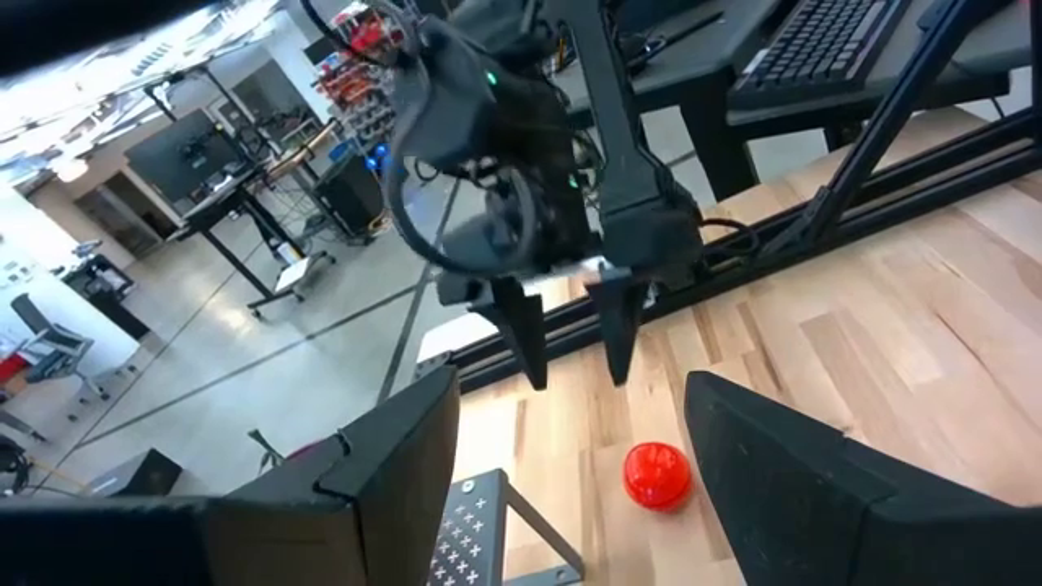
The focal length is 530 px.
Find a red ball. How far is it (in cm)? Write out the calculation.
Location: (656, 469)
Edges: (624, 477), (691, 477)
Apparent size = 691 - 624 = 67 px
Physical size ≈ 5.1 cm
Distance from the camera = focal length × physical size / apparent size = 530 × 5.1 / 67 = 40.3 cm
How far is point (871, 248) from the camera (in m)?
0.512
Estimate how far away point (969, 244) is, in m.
0.458
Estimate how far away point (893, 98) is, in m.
0.459
